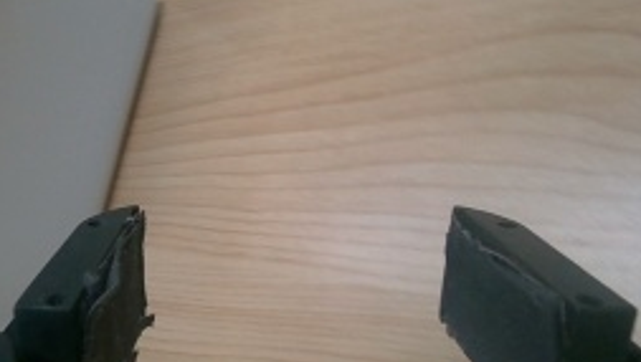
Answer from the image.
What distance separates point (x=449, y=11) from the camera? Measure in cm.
20.8 cm from the camera.
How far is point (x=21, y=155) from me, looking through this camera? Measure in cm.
About 25.4 cm from the camera.
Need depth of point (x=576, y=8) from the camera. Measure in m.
About 0.181 m from the camera.
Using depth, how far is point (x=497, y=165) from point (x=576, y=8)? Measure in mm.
My estimate is 53 mm.
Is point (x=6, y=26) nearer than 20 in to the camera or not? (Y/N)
Y
